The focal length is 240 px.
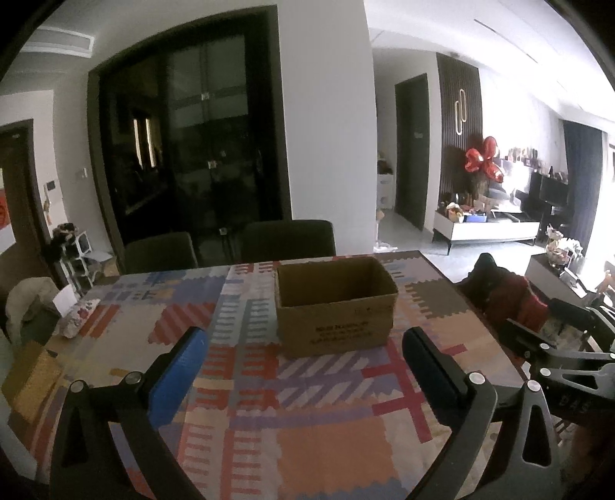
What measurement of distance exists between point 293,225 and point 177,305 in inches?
20.45

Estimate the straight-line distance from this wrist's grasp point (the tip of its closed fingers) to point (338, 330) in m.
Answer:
0.332

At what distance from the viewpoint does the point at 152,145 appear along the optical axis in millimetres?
1393

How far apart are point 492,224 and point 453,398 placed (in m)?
2.999

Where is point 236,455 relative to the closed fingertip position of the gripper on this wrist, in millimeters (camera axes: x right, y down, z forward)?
(-114, 288, 153)

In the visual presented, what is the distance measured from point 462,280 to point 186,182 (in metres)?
1.745

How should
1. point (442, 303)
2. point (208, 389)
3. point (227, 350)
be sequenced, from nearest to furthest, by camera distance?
point (208, 389) → point (227, 350) → point (442, 303)

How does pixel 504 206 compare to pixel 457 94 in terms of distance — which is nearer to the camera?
pixel 457 94

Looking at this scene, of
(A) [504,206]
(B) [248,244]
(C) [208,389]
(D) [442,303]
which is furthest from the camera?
(A) [504,206]

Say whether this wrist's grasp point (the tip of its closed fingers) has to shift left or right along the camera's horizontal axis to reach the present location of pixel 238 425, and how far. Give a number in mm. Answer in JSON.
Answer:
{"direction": "left", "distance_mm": 118}

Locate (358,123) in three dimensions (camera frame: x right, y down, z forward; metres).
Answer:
(0.343, -0.883, 1.302)

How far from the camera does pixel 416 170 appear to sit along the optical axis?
2.828 metres

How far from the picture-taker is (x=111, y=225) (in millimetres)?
1465

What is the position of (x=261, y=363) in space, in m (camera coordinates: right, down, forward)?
(-0.092, 0.217, 0.467)

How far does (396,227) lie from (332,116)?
2109 mm

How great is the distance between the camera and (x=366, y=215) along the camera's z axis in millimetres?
1619

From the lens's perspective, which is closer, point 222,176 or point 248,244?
point 248,244

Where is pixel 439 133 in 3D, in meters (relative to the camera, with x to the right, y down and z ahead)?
(1.482, -1.412, 2.021)

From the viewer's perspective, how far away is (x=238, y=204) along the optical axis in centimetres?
160.2

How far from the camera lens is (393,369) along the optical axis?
0.427 m

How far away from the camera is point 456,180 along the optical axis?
2.225 m

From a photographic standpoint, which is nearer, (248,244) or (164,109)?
(248,244)

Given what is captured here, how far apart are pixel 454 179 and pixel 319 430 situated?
283.2 cm

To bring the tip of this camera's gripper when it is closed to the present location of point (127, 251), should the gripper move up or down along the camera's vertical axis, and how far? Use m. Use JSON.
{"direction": "up", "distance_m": 0.082}

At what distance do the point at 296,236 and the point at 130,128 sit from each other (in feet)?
5.642

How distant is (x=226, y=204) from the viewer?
63.08 inches

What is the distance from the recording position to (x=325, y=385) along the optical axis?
0.412 metres
